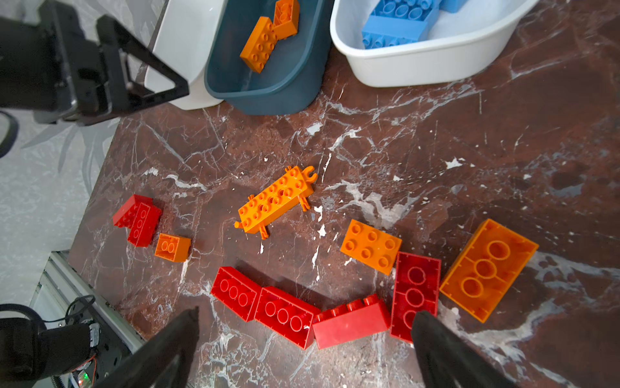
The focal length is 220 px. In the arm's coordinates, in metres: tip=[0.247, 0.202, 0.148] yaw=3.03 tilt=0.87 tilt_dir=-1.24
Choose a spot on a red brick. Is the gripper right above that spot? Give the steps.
Red brick: at (352, 324)
Spot straight below the gripper: (364, 289)
Offset right in the image ≈ -0.006 m
Offset up in the image ≈ -0.023 m
Image right, in the arm's axes = (cos(yaw), sin(yaw)) = (cos(3.03), sin(3.03)) = (-0.994, 0.111)
Image up, in the arm's axes = (-sin(yaw), cos(yaw)) = (-0.111, -0.994)
Move = offset right × image right + offset up × image up = -0.006 × (-0.994, 0.111) + (-0.023) × (-0.111, -0.994) = (0.009, 0.022) m
New position = tip + move = (0.247, 0.202) + (0.009, 0.022) = (0.256, 0.224) m
Length of the move = √(0.009² + 0.022²) = 0.024 m
Lined up (within 0.02 m)? 0.024 ≥ 0.02, so no
